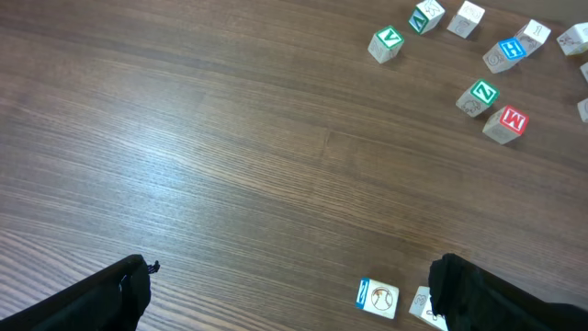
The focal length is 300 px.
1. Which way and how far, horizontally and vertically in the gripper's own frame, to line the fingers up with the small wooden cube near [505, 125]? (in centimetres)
right: 25.3 and down: 4.0
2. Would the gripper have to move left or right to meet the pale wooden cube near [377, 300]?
right
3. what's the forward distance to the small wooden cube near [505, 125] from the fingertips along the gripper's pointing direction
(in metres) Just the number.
0.270
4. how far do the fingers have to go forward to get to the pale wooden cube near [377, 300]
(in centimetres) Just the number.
12.8
